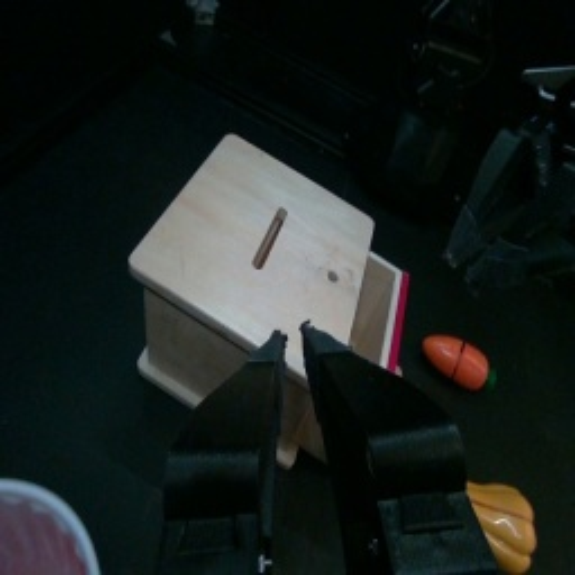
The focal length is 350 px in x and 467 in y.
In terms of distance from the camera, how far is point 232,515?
69mm

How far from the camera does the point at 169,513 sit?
0.226ft

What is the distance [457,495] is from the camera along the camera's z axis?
71mm

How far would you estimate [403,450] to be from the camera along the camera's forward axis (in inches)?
2.82

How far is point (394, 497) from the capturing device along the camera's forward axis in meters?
0.071

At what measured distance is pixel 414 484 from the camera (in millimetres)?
71

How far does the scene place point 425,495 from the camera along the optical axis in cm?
7.1

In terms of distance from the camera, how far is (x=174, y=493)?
0.226 feet

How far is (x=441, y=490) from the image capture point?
0.234ft
